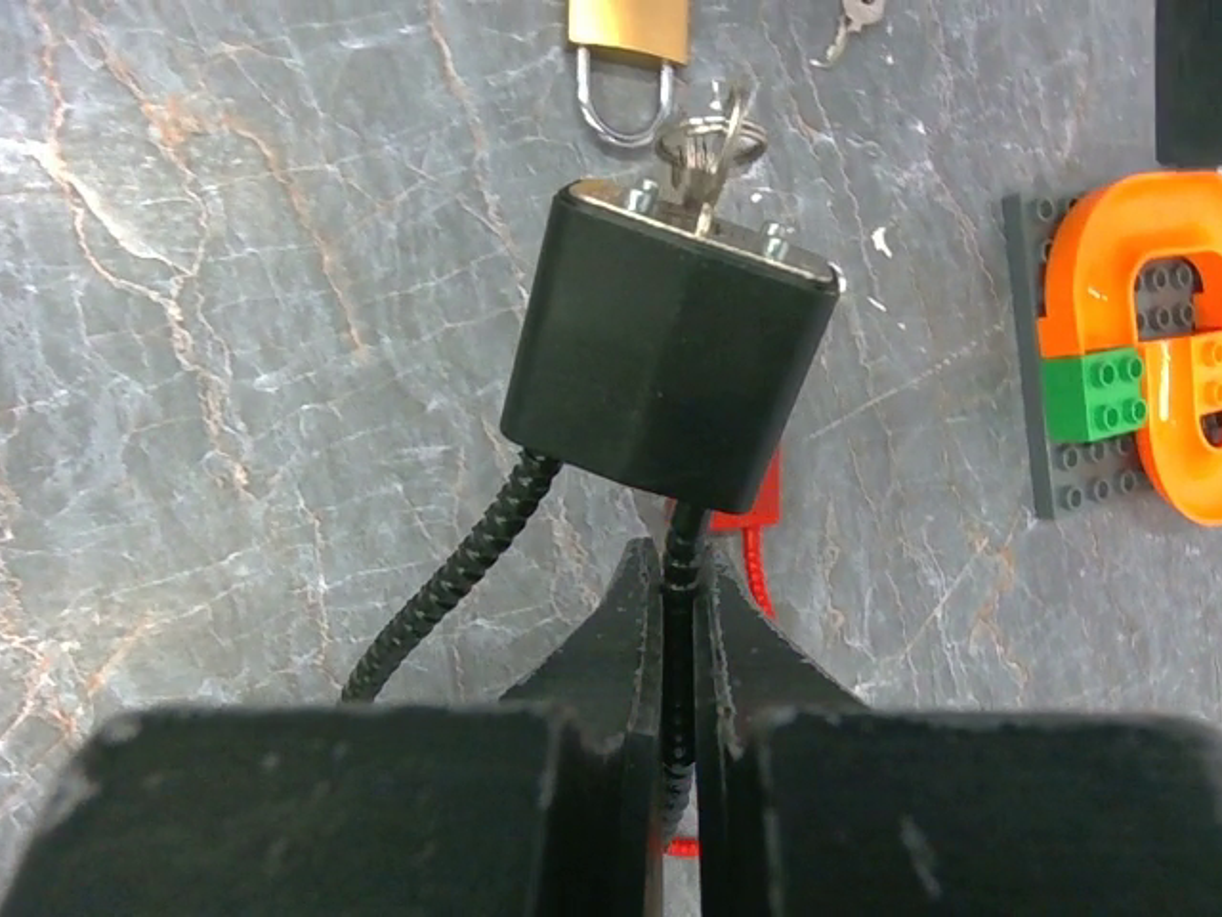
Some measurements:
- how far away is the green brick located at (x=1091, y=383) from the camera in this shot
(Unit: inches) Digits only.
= 11.9
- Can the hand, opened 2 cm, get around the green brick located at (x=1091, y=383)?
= No
